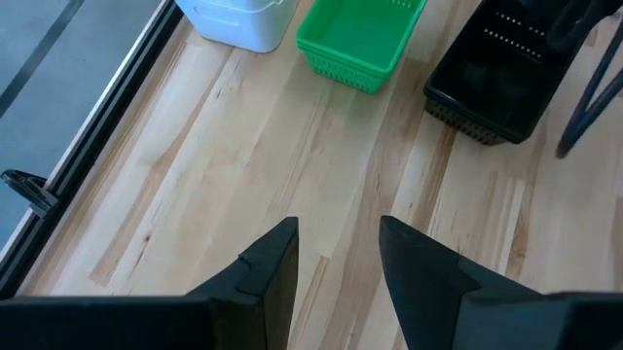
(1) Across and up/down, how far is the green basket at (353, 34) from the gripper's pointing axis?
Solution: Move the gripper 0.042 m right and 0.092 m up.
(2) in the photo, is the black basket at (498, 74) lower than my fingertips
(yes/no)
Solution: No.
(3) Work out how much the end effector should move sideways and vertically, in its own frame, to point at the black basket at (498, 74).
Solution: Aligning the claw with the black basket at (498, 74) in the tool frame takes 0.195 m right and 0.045 m up.
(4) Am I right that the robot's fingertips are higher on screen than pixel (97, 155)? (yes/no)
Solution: No.
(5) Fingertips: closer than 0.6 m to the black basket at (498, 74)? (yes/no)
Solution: Yes.
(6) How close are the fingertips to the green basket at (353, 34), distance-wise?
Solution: 0.381 m in a straight line.
